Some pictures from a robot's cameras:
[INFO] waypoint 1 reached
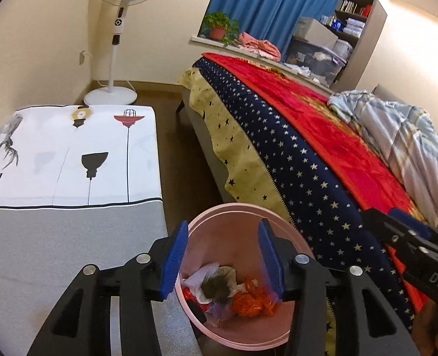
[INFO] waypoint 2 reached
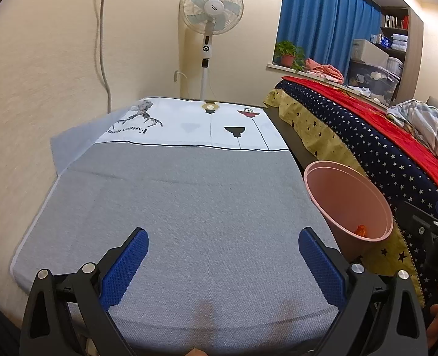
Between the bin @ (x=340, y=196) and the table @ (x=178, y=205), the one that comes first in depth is the table.
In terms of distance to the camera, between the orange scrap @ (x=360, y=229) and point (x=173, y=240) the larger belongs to the orange scrap @ (x=360, y=229).
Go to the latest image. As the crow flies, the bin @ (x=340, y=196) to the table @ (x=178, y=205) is 432 mm.
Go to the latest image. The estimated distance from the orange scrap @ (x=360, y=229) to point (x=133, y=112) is 740 mm.
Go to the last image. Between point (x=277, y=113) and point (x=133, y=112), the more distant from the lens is point (x=277, y=113).
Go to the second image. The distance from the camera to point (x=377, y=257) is 304 mm.
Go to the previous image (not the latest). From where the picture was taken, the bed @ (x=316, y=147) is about 324 mm away.
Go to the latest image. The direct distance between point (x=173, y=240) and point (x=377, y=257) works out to 459 mm.
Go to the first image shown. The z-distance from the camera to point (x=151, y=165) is 324 mm.
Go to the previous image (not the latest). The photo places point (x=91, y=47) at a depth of 846 mm.
